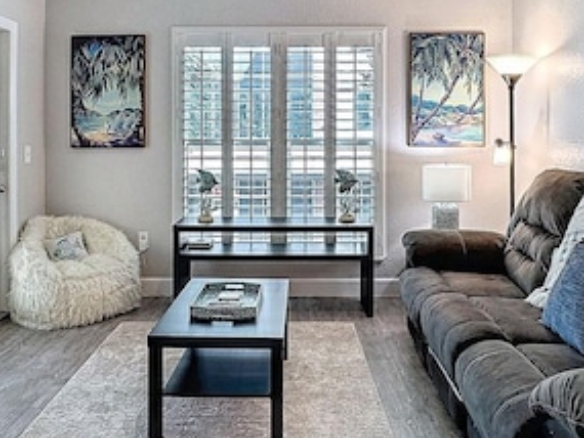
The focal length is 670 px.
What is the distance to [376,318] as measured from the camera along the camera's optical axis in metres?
4.65

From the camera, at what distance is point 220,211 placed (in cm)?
511

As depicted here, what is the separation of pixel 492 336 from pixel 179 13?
3.39 metres

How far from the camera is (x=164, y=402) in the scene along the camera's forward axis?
3.24 metres

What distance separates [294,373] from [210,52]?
2540 mm

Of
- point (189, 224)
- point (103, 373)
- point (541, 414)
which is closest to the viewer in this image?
point (541, 414)

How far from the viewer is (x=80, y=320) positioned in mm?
4436

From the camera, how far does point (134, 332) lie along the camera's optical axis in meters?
4.31

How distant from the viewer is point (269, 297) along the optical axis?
337cm

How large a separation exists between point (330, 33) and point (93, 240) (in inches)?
90.5

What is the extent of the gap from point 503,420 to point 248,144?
329 cm

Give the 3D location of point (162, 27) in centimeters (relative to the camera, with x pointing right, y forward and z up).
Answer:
(-98, 494, 146)

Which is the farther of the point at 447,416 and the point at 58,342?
the point at 58,342

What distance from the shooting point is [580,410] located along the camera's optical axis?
168 centimetres

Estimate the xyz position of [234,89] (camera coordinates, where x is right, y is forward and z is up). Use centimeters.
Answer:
(-43, 498, 99)

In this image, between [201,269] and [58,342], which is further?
[201,269]

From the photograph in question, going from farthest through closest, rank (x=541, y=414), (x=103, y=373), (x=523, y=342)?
1. (x=103, y=373)
2. (x=523, y=342)
3. (x=541, y=414)

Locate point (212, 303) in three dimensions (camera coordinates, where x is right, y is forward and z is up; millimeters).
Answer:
(-355, 3058, -365)

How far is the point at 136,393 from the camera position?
10.9 feet

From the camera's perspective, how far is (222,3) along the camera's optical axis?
193 inches

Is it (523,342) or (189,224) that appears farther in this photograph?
(189,224)

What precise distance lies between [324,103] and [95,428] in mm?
2886

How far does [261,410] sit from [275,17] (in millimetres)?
2961
